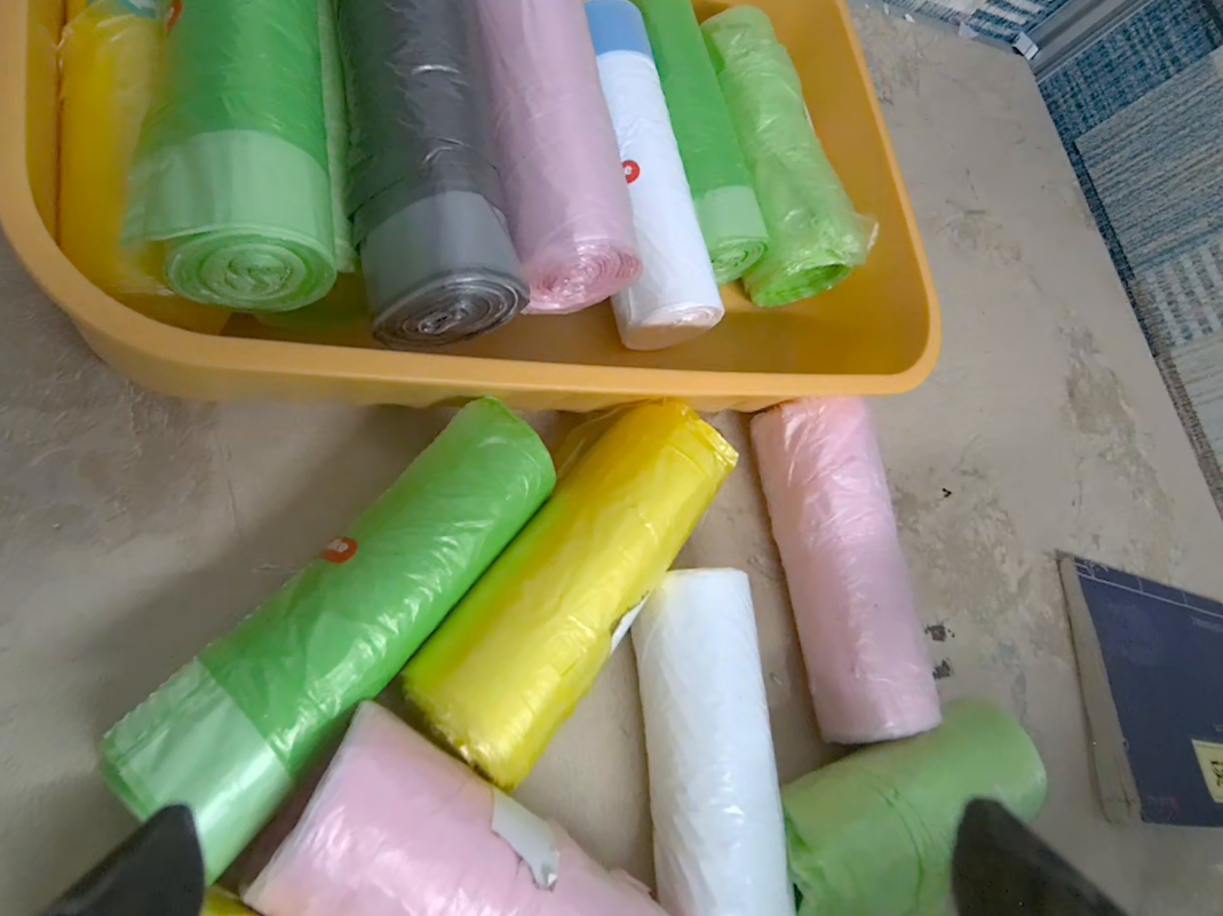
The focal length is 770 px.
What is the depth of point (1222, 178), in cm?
60.6
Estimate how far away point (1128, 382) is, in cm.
56.8
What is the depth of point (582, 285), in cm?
26.6
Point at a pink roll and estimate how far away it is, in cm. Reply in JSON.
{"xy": [417, 871], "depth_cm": 19.2}
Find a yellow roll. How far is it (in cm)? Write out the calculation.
Position in the image: (500, 677)
Endpoints: (515, 540), (623, 617)
Size in pixels = sqrt((623 - 515)**2 + (617 - 540)**2) = 133 px
Physical size ~ 4.2 cm
Depth = focal length * physical size / size in pixels = 770 * 4.2 / 133 = 24.3 cm
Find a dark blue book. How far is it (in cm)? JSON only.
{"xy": [1194, 763], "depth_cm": 42.7}
